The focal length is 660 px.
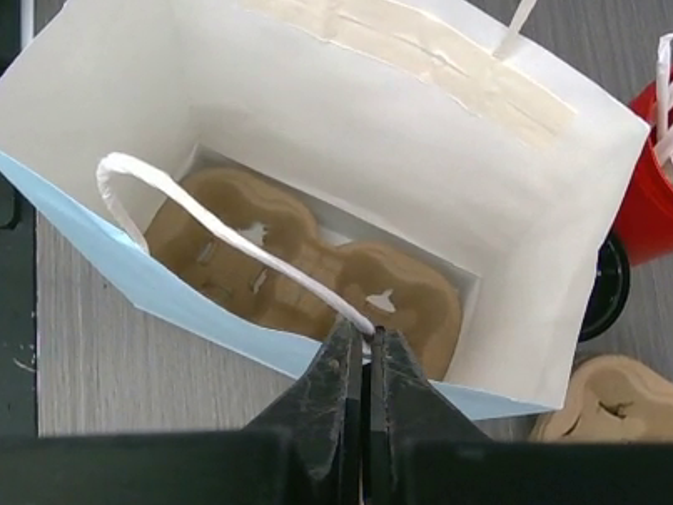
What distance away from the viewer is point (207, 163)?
462 millimetres

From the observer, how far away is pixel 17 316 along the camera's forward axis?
47.1 centimetres

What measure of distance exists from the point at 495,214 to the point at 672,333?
0.233 metres

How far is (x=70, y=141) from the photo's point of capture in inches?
10.79

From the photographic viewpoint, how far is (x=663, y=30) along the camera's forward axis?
54.2 centimetres

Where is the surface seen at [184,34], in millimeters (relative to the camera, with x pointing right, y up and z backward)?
(-73, 105, -321)

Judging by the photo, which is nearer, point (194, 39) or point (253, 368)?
point (194, 39)

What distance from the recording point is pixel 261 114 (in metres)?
0.384

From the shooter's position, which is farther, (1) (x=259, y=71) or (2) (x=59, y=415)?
(2) (x=59, y=415)

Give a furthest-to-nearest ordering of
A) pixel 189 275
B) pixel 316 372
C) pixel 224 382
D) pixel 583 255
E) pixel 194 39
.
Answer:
1. pixel 224 382
2. pixel 189 275
3. pixel 194 39
4. pixel 583 255
5. pixel 316 372

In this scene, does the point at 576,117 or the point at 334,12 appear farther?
the point at 334,12

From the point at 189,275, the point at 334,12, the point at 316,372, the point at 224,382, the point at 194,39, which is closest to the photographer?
the point at 316,372

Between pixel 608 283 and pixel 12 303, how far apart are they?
1.353ft

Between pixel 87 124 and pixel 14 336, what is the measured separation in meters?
0.246

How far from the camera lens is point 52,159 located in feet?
0.869

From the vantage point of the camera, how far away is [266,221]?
17.36 inches

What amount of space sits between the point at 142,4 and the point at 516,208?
203mm

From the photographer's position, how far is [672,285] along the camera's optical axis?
1.644ft

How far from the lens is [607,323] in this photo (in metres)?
0.419

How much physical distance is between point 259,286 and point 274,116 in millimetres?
118

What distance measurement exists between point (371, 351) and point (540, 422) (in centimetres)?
34.0

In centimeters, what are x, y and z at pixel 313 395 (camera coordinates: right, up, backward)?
(-0.3, -2.2, -9.9)

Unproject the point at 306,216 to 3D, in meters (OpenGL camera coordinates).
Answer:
(-0.019, 0.024, -0.436)
